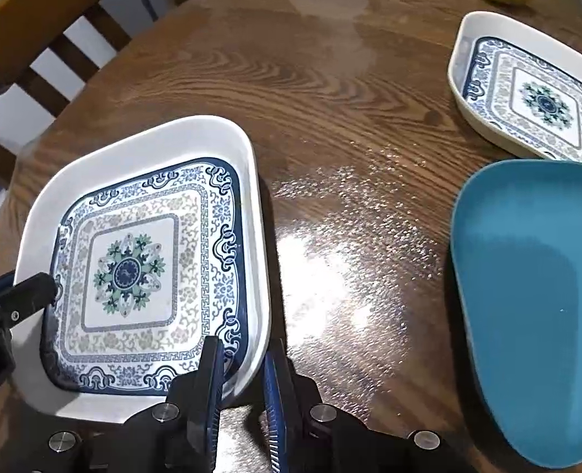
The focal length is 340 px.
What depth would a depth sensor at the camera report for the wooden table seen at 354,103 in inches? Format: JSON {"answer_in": 7.4}
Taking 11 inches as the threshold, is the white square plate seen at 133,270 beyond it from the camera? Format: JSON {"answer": false}
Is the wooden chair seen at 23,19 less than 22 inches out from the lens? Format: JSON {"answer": true}
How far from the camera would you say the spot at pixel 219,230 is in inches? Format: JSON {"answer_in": 5.9}
